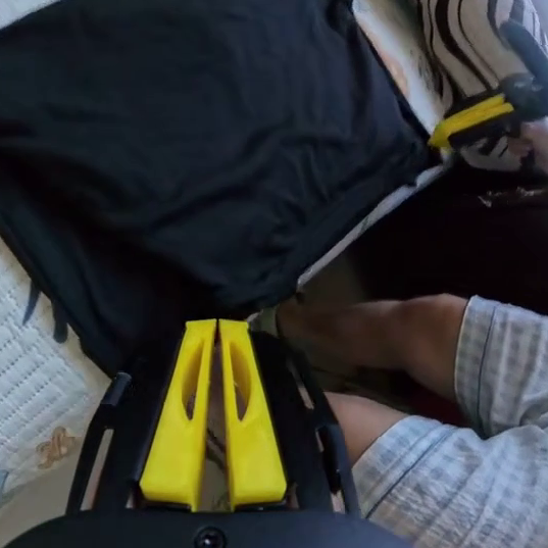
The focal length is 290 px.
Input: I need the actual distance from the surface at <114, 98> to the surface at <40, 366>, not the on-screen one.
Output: roughly 22.0 cm
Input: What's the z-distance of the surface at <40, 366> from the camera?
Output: roughly 15.3 cm
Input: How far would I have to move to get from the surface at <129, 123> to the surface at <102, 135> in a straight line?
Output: roughly 2.3 cm
